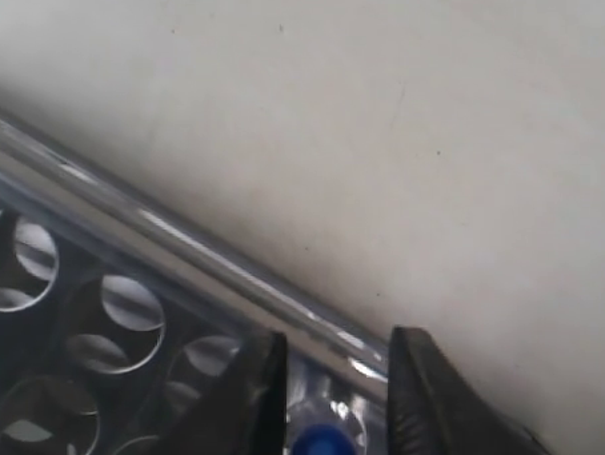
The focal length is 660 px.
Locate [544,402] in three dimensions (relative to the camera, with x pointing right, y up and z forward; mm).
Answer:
(89, -64, 241)

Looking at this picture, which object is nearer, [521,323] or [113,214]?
[113,214]

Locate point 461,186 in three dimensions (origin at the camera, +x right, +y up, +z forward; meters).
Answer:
(0.057, 0.015, 0.233)

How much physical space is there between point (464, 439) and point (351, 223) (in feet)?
0.509

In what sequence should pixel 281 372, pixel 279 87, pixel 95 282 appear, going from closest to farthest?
1. pixel 281 372
2. pixel 95 282
3. pixel 279 87

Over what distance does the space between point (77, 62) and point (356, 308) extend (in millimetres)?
128

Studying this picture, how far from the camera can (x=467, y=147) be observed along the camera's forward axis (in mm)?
232

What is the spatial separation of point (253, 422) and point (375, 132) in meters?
0.160

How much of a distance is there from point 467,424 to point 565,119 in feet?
0.584

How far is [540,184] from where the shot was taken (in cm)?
23.4

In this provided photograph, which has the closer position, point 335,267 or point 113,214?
point 113,214

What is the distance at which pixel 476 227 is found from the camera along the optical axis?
0.235m

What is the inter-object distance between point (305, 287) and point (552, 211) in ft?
0.308

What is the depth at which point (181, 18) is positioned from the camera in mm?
225

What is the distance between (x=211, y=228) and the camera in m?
0.232

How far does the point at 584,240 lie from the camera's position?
0.775 feet

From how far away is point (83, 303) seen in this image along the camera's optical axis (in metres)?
0.147

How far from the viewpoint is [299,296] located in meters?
0.229

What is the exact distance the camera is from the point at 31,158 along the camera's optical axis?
0.156 meters

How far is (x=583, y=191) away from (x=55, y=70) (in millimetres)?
189

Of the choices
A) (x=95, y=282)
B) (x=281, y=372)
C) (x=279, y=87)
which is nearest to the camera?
(x=281, y=372)

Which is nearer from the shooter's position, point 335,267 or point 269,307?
point 269,307

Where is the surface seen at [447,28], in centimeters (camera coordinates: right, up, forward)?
(5.1, 7.0, 22.8)
